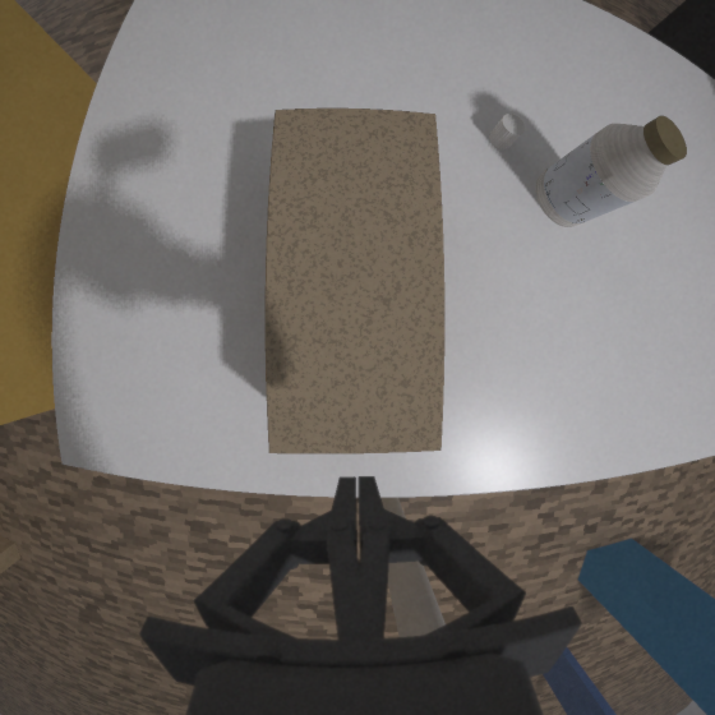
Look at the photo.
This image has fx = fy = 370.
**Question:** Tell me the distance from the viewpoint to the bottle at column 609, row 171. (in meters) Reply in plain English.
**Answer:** It's about 0.18 m away.

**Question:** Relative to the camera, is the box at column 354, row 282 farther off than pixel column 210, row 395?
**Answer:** No

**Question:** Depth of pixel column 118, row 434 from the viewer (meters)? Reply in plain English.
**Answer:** About 0.27 m.

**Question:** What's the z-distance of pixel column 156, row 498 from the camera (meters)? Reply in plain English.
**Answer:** Around 1.15 m.

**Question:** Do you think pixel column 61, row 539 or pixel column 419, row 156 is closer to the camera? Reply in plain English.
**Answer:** pixel column 419, row 156

